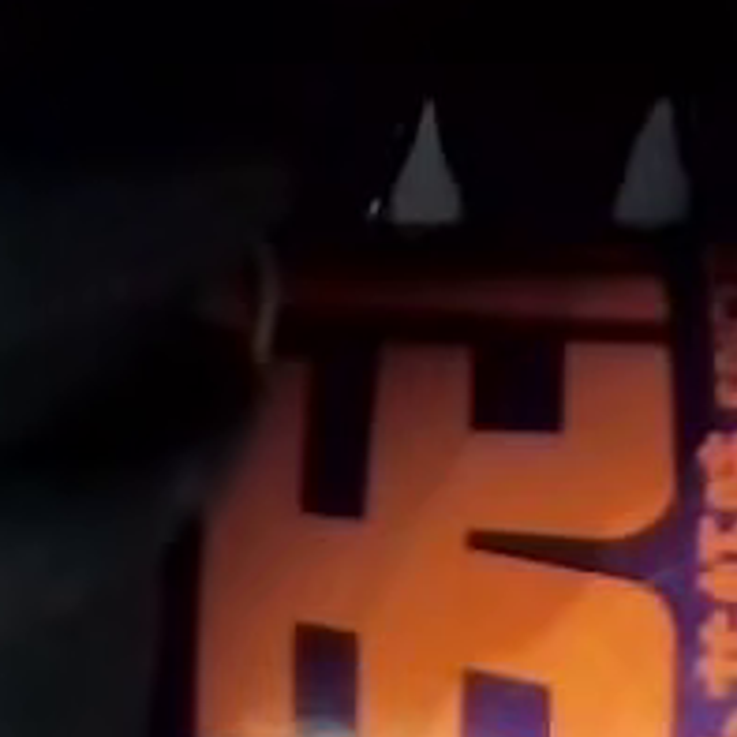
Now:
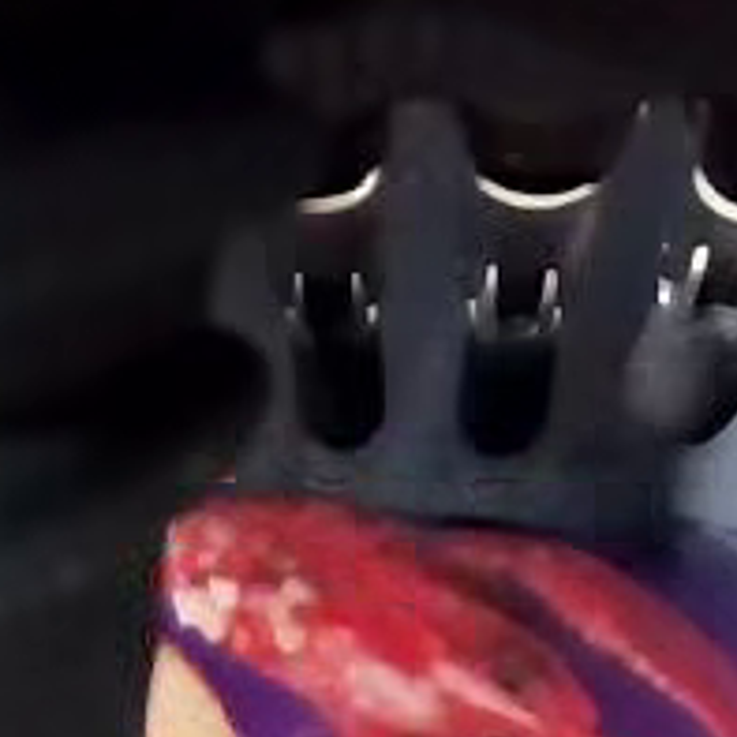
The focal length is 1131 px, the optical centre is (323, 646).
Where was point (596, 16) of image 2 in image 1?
on the gripper
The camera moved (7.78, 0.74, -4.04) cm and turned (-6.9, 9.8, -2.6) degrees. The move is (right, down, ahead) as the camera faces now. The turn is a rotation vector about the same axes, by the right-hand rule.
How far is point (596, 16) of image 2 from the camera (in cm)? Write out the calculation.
Same point in image 1: it moves with the camera, so can't triangulate
Depth ~ 6.4 cm
